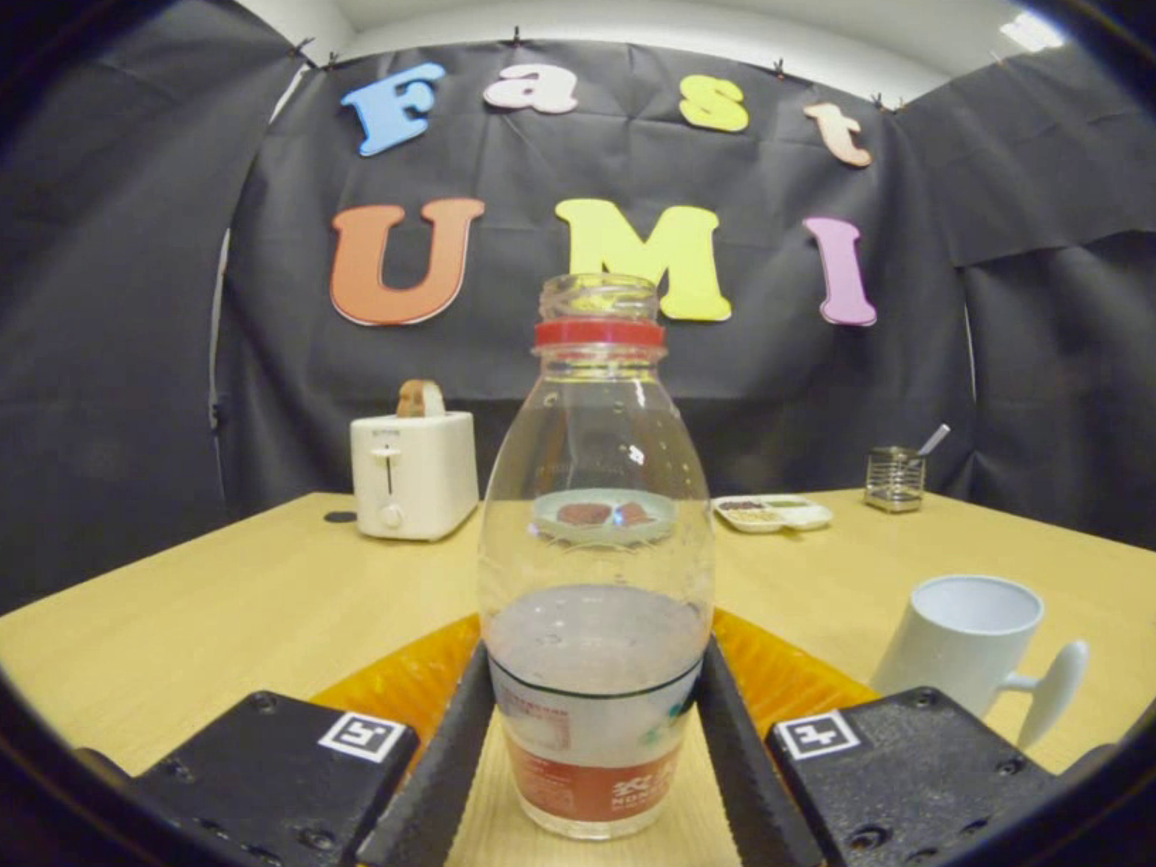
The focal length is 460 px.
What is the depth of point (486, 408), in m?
0.80
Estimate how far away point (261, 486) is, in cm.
76.1
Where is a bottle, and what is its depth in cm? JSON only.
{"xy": [595, 524], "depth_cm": 9.5}
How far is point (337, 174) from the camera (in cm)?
76.1
